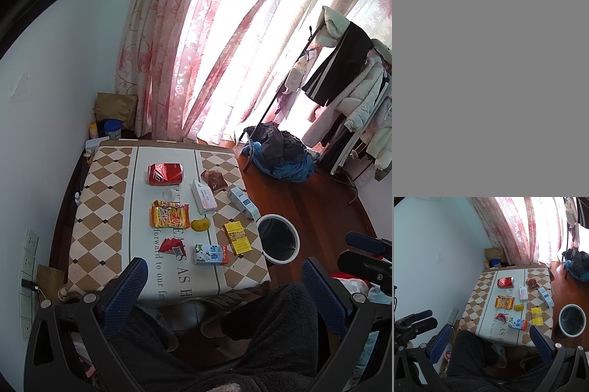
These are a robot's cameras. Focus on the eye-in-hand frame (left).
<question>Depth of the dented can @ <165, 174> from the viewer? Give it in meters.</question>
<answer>0.525 m</answer>
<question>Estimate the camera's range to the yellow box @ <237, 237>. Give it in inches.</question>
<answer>20.8 in</answer>
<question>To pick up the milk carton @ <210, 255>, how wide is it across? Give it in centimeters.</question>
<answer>5.2 cm</answer>
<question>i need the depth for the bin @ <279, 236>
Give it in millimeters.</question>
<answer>934 mm</answer>
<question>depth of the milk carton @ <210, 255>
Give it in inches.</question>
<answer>17.6 in</answer>
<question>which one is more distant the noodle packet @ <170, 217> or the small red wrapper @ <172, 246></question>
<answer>the noodle packet</answer>
